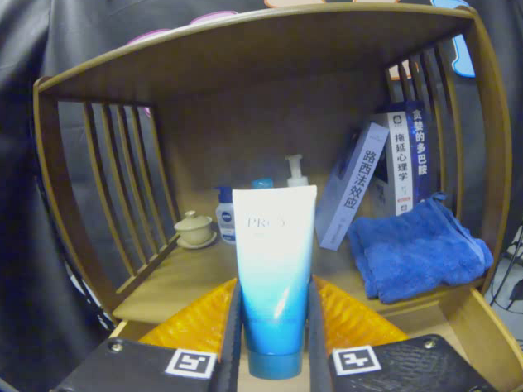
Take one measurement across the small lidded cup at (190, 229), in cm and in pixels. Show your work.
Actual size ≈ 8.5 cm
Edges: (175, 229), (216, 229)
Size in the image = 216 - 175 = 41 px
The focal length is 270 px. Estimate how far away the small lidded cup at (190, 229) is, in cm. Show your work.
Distance from the camera = focal length · actual size / size in the image = 270 · 8.5 / 41 = 56.0 cm
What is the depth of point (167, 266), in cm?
46.1
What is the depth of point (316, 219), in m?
0.560
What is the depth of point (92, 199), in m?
0.584
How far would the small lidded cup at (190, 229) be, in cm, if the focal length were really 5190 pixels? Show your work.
Distance from the camera = focal length · actual size / size in the image = 5190 · 8.5 / 41 = 1076.0 cm
